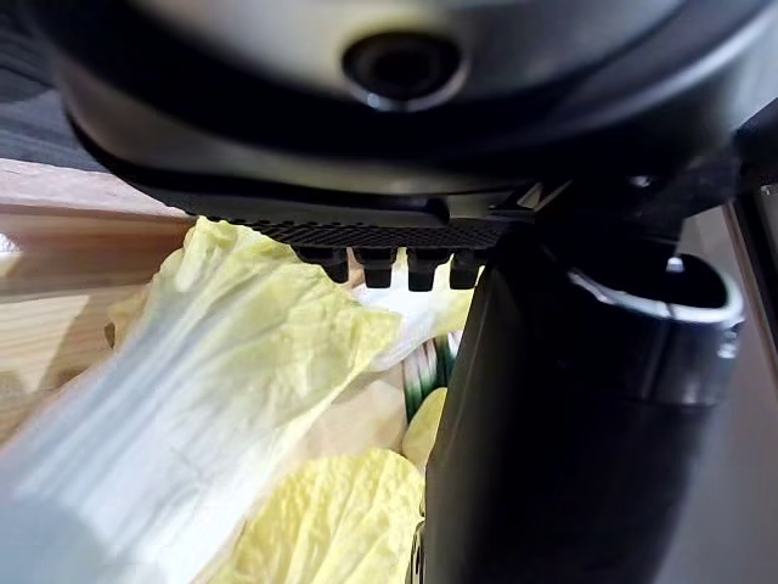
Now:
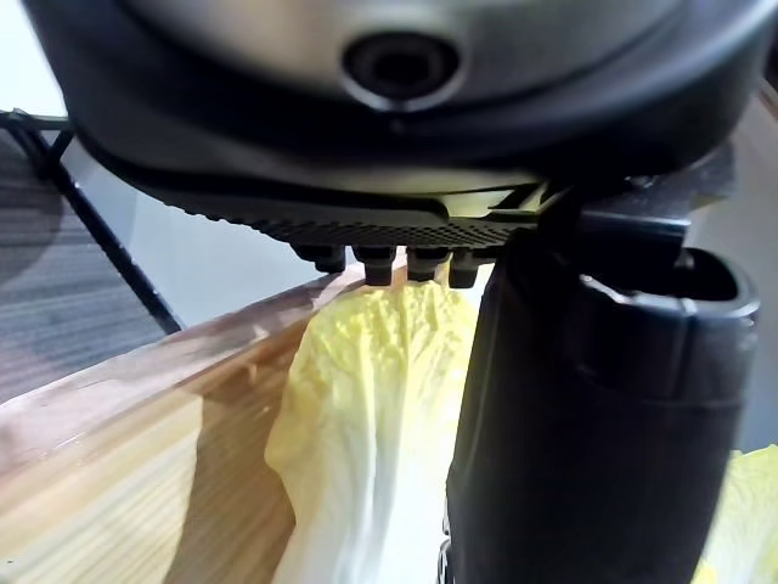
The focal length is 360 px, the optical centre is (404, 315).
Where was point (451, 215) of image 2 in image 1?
on the gripper
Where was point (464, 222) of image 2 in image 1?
on the gripper
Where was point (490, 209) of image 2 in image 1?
on the gripper
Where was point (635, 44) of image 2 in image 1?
on the gripper
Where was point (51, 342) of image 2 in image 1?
out of view
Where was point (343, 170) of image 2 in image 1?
on the gripper
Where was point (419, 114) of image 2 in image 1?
on the gripper
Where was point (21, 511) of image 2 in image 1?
out of view
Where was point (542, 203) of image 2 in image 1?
on the gripper
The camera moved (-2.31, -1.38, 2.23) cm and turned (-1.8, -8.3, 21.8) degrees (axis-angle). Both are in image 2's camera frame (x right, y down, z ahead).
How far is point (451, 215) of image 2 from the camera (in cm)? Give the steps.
In image 1: it moves with the camera, so can't triangulate
Depth ≈ 6.0 cm
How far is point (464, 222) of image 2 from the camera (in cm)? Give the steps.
In image 1: it moves with the camera, so can't triangulate
Depth ≈ 6.3 cm
